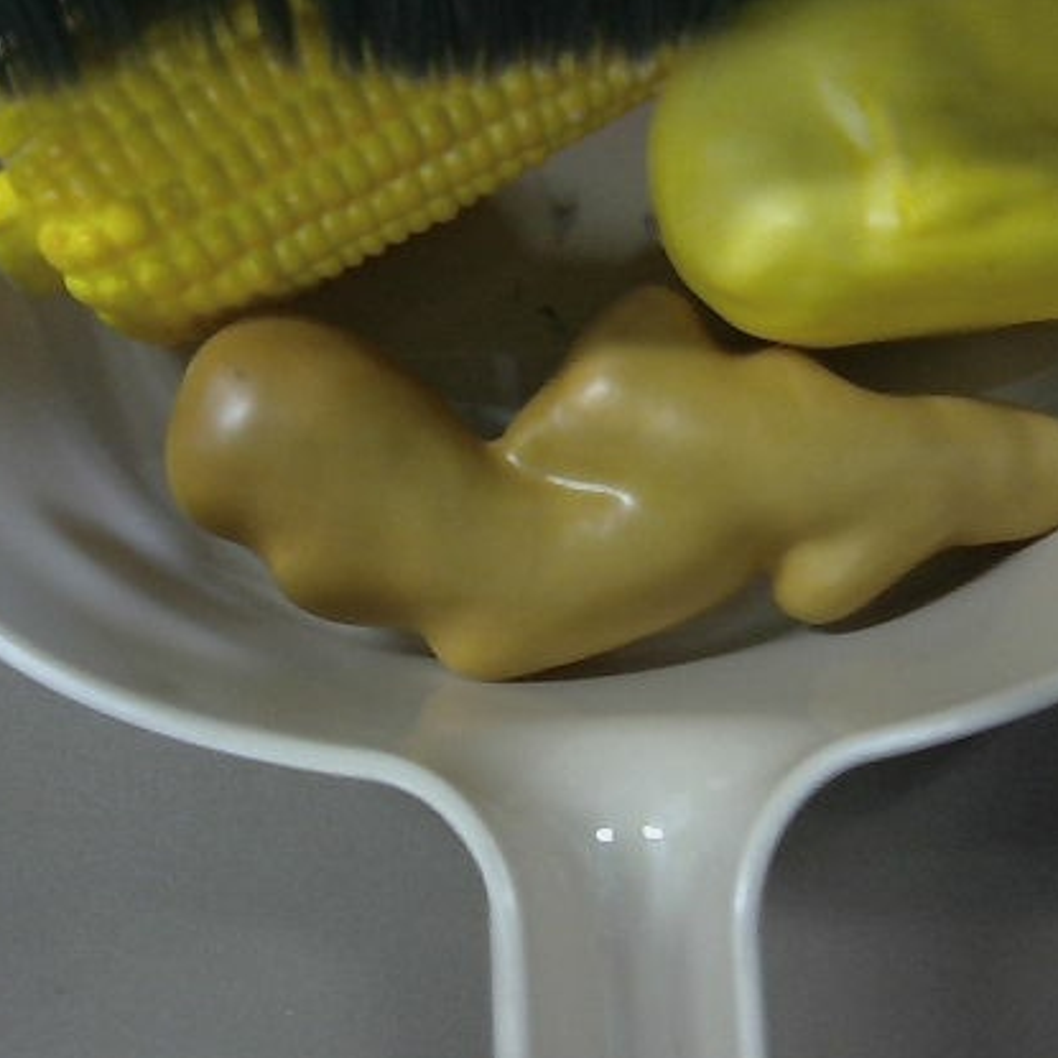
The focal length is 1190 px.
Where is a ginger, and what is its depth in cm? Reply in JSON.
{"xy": [595, 488], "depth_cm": 16.9}
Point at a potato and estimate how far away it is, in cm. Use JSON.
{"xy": [1003, 144], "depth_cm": 14.3}
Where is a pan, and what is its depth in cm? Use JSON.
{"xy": [620, 847], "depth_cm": 15.4}
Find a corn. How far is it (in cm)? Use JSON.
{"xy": [289, 172], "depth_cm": 15.9}
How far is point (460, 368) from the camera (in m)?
0.20
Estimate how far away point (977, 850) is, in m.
0.19
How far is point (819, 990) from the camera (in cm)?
19.5
